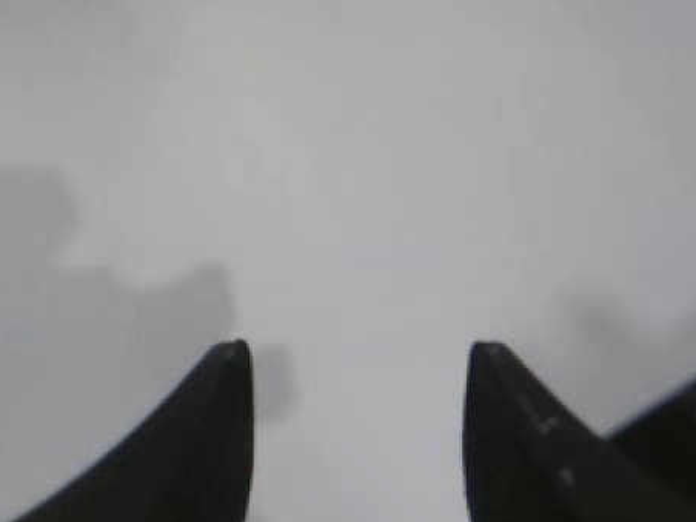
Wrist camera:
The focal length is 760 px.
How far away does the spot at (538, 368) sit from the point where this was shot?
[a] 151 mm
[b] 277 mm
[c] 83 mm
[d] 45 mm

b

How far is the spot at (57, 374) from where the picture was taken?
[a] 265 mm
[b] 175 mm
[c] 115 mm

a

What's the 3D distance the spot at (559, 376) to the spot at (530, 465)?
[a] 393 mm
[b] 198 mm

b

